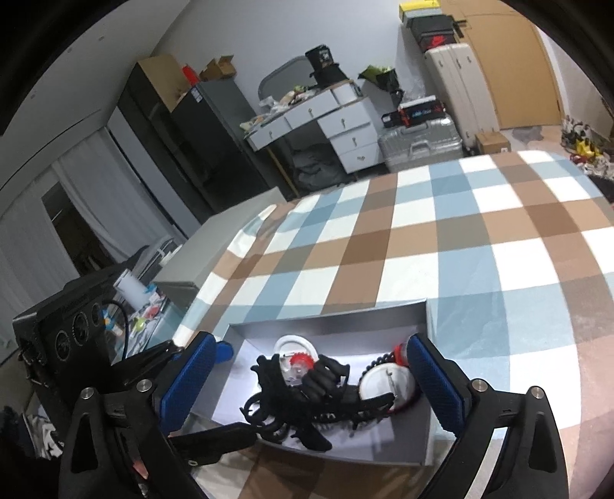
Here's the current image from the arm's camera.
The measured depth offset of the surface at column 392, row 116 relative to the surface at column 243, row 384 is 37.1 in.
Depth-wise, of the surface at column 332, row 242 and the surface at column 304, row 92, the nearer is the surface at column 332, row 242.
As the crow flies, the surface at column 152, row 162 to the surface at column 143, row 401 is 122.6 in.
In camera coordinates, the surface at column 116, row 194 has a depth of 90.5 in.
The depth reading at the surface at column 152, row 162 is 85.6 in.
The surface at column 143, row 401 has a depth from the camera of 2.1 in.
